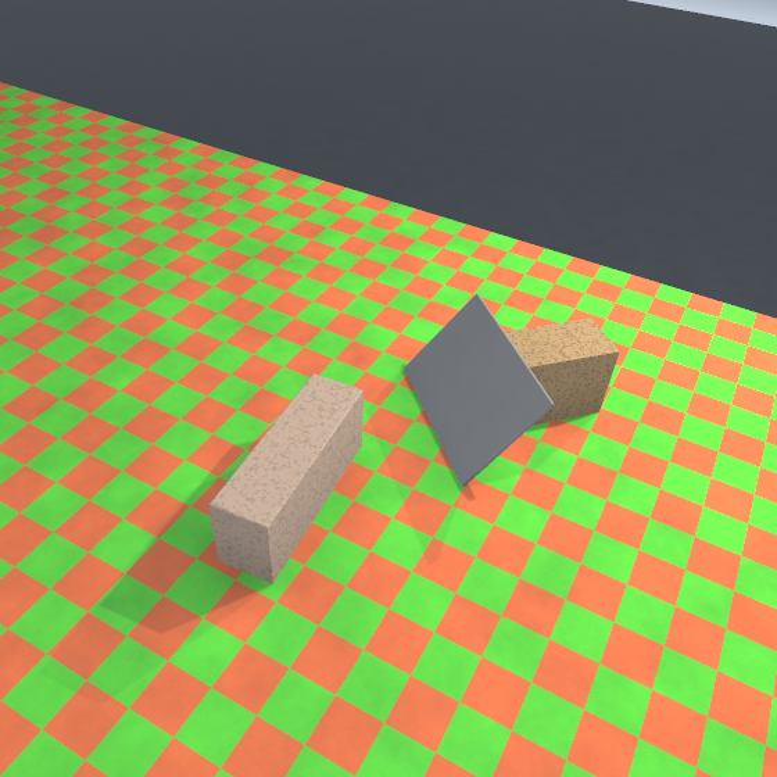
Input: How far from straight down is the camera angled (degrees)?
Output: 48
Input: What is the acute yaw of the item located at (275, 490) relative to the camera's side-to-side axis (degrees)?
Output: 67
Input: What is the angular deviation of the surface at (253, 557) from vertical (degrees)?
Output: 0
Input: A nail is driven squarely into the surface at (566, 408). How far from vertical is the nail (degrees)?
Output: 90
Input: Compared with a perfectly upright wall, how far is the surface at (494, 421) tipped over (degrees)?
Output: 41
